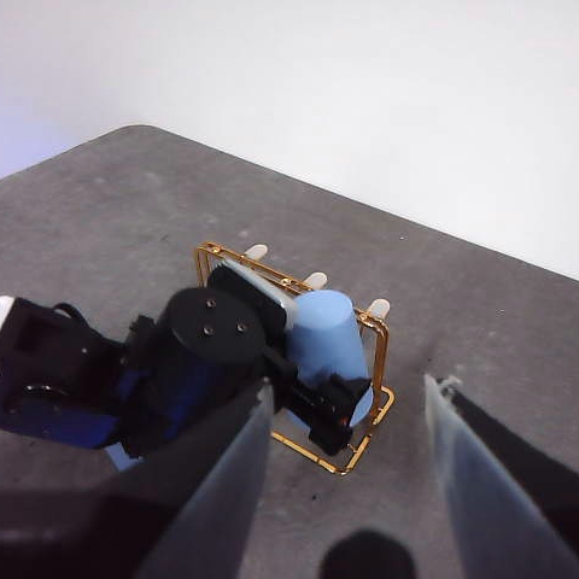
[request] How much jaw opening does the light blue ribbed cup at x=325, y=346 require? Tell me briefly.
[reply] About 4.9 cm across.
